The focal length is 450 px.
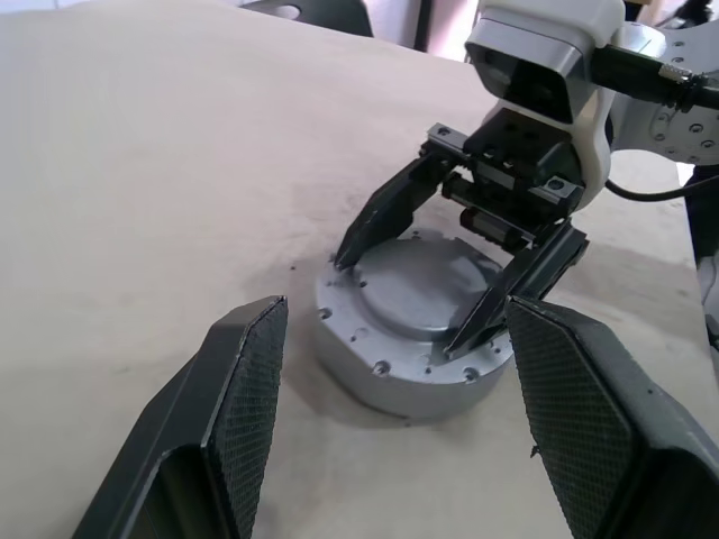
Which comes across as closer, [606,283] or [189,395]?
[189,395]

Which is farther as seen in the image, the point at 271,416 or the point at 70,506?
the point at 70,506

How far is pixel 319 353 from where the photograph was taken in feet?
0.608

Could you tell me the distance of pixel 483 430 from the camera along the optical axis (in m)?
0.170

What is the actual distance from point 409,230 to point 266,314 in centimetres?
14.0

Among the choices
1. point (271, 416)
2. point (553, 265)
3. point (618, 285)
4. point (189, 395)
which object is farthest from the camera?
point (618, 285)

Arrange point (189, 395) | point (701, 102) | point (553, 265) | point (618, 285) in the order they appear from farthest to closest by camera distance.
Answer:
point (618, 285) > point (553, 265) > point (701, 102) > point (189, 395)

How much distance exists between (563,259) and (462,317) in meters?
0.044

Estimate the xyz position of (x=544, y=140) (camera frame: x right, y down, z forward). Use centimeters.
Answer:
(7.2, -5.1, 17.1)

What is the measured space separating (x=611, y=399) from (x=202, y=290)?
185mm

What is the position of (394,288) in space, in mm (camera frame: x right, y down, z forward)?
(14, 7, 185)

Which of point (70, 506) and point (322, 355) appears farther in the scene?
point (322, 355)

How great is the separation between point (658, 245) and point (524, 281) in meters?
0.177

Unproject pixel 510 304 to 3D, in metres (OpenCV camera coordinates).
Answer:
(0.036, 0.008, 0.105)

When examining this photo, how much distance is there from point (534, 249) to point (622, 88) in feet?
0.201

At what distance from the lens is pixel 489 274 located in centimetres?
19.8

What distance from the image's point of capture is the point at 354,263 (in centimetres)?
19.9

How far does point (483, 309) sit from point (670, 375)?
11.1 cm

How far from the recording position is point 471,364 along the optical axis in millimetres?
164

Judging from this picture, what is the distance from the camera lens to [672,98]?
131mm

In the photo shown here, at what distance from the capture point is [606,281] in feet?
0.814

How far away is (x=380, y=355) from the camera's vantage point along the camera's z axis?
0.163 metres

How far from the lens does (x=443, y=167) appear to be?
0.206 meters
